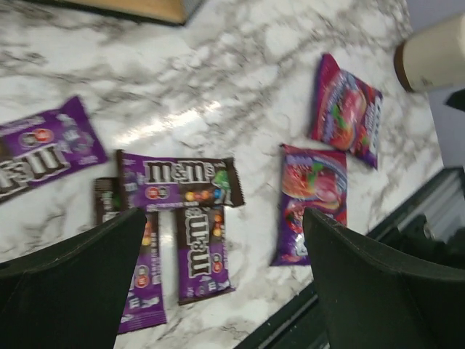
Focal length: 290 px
Compared with the fingertips, the packet at (347, 103) sits off to the side by 174 mm right.
Only counting the approach direction, the packet at (347, 103) is forward of the fingertip plane by 272 mm.
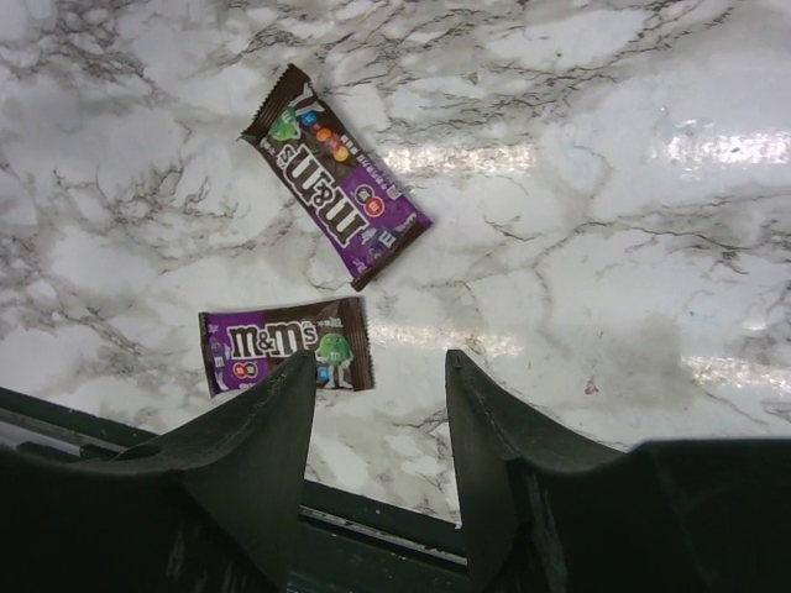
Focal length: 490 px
Compared with the fingertips, the packet at (363, 213) sits off to the side by 13 mm left.
Only counting the approach direction, the packet at (363, 213) is forward of the fingertip plane by 144 mm.
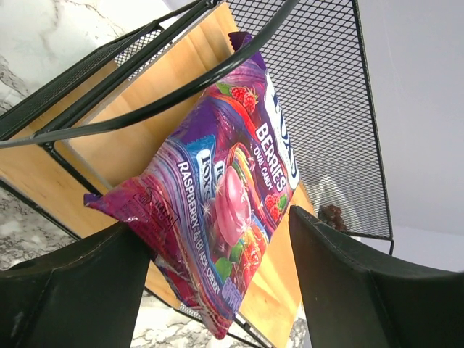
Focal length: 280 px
Compared with the fingertips, the packet sits off to the side by 6 mm left.
Only counting the approach direction, the wooden board at (112, 157) is forward of the fingertip plane by 13 mm.
